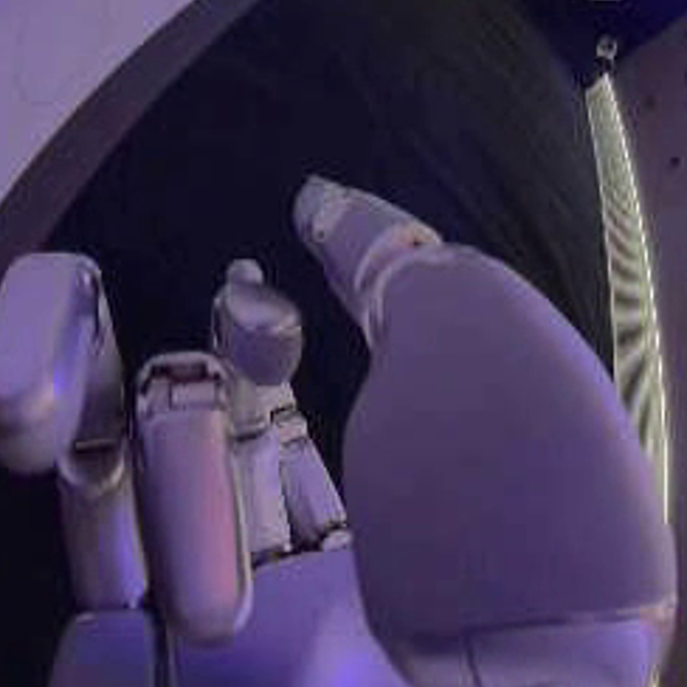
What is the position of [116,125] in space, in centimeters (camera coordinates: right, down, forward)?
(-19.3, -14.5, 26.7)

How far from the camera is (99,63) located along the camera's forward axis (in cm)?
18.2

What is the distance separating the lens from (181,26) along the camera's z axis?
10.57 inches

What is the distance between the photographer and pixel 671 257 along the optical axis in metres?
1.356

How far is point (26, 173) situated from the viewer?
0.176 m

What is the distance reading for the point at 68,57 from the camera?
0.150 meters

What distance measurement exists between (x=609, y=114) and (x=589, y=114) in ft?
0.470

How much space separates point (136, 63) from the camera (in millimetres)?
239

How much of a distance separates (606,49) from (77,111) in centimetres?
326.6

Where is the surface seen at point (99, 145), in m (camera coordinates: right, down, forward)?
(-0.201, -0.128, 0.258)

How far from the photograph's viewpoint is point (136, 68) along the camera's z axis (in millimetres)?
244

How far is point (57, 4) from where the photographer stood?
118mm

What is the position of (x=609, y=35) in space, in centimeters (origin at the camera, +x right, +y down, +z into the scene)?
(199.0, -185.0, 203.8)

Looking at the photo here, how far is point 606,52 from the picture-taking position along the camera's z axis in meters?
2.071
